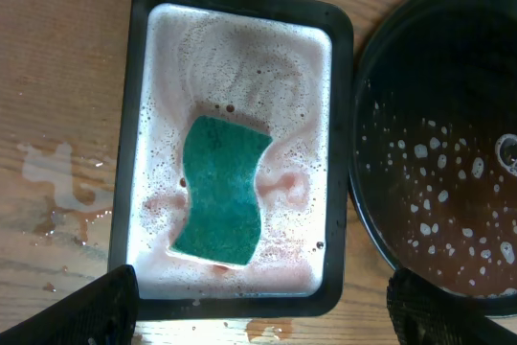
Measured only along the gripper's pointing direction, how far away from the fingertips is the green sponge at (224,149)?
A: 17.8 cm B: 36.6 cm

A

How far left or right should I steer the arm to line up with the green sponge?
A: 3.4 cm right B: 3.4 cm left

B

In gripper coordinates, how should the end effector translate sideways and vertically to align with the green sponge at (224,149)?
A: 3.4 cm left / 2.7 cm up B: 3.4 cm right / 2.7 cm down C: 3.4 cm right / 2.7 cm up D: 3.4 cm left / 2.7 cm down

D

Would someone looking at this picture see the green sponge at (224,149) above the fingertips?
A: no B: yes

B

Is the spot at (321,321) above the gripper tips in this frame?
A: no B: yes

A

